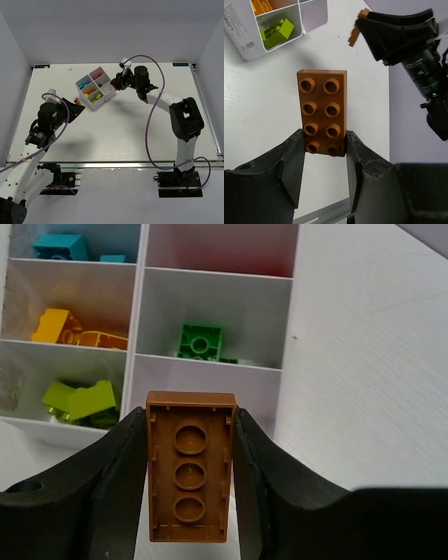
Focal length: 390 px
The distance separating the brown brick at (190, 468) and the white tray at (147, 230) is roughly 162 millimetres.
The distance from the camera to the green brick at (200, 340) is 291 millimetres.
In this photo, of the white tray at (147, 230) and the brown brick at (190, 468), the more distant one is the white tray.
From where the picture was taken, the surface at (433, 433) is about 305 millimetres away.
The surface at (345, 377) and the surface at (128, 474) differ in depth, and the closer of them is the surface at (128, 474).
Looking through the camera, the surface at (445, 374) is about 324 millimetres away.
The actual distance between the green brick at (200, 340) and the surface at (320, 320) is close to 122 millimetres.
